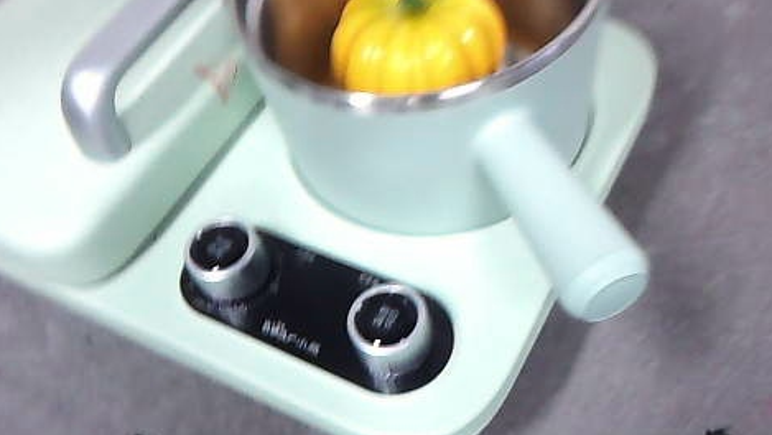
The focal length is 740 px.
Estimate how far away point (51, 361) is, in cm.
39.4
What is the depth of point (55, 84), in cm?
37.1
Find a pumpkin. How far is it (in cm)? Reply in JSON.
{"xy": [417, 32], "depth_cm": 33.3}
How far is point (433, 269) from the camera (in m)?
0.330
